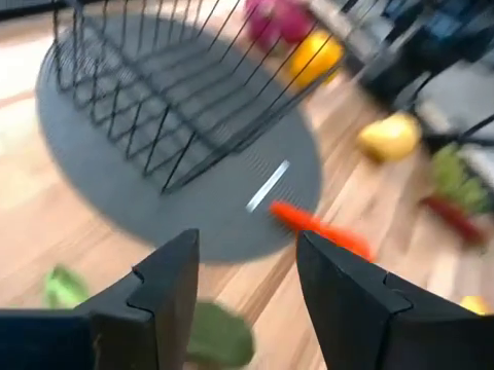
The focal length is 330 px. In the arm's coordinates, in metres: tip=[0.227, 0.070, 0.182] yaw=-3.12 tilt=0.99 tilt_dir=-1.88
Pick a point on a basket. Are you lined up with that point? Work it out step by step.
Basket: at (176, 86)
Spot straight below the gripper: (124, 336)
Gap right in the picture ≈ 0.018 m
Gap up in the picture ≈ 0.297 m
Picture right, in the arm's axes = (cos(yaw), sin(yaw)) = (cos(-3.12), sin(-3.12)) = (-1.000, -0.022)
Picture up, in the arm's axes = (-sin(yaw), cos(yaw)) = (0.022, -1.000)
Move = gap right × picture right + gap up × picture up = 0.018 × (-1.000, -0.022) + 0.297 × (0.022, -1.000) = (-0.011, -0.297) m
Target = tip + move = (0.227, 0.070) + (-0.011, -0.297) = (0.216, -0.227) m
Length of the move = √((-0.011)² + (-0.297)²) = 0.297 m
Lined up (within 0.02 m)? 0.297 ≥ 0.02, so no
